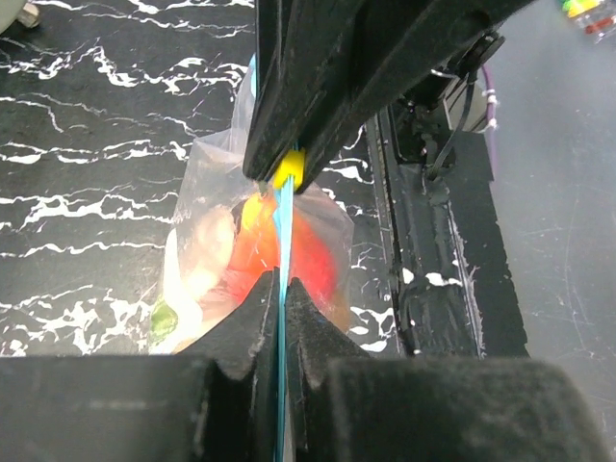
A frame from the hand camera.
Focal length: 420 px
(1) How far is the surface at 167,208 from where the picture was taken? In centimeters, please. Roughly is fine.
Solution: 38 centimeters
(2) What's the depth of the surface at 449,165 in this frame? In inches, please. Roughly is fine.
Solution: 18 inches
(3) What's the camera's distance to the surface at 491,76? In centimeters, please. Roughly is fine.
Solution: 54 centimeters
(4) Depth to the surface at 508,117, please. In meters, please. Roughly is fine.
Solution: 0.52 meters
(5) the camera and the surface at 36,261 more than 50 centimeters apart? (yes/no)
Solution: no
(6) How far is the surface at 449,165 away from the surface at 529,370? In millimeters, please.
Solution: 462 millimeters
